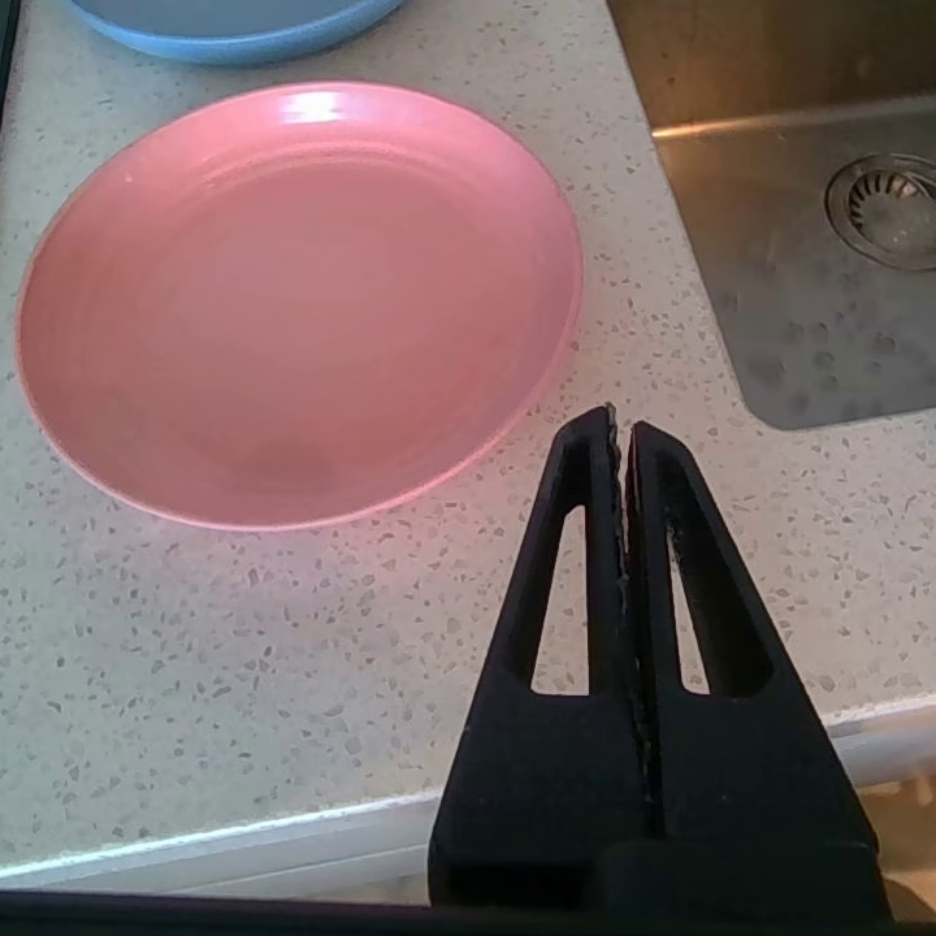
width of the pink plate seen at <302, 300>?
20.7 centimetres.
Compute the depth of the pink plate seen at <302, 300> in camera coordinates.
34.4 centimetres.
